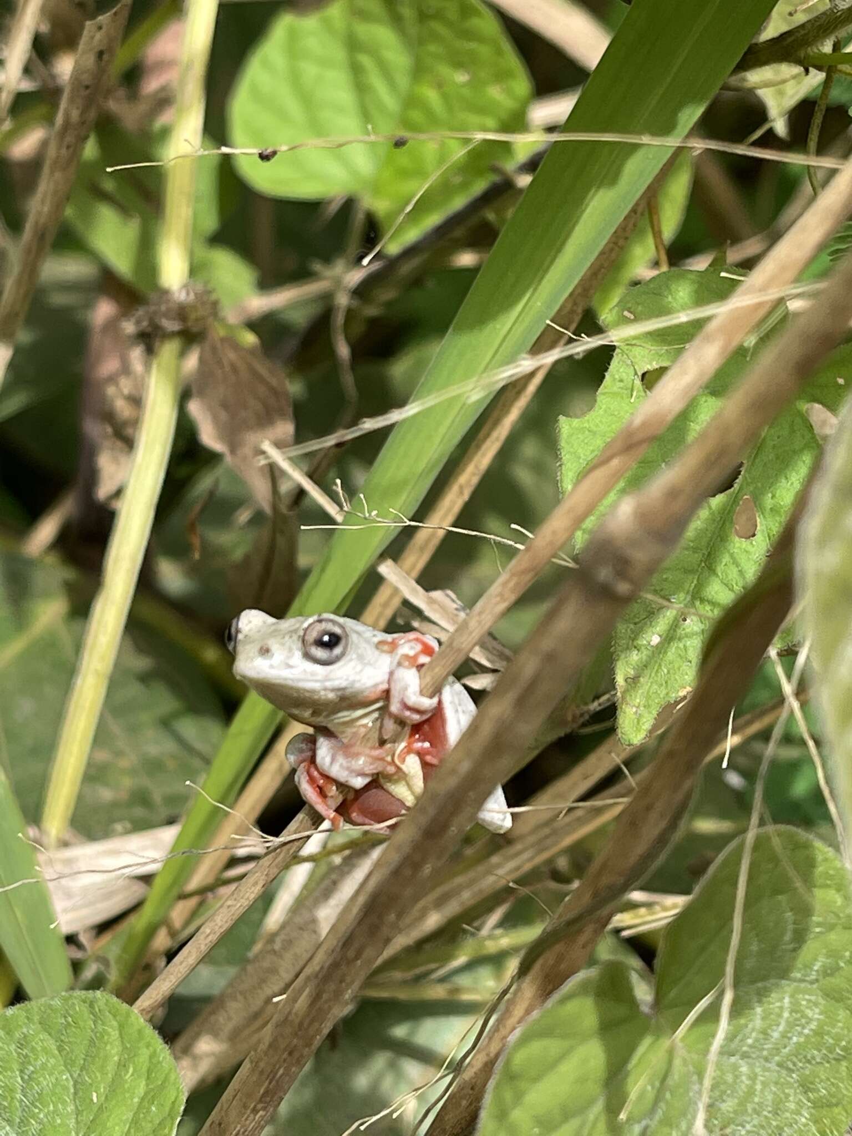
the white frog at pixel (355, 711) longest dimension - 3 cm.
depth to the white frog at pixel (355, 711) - 13 cm.
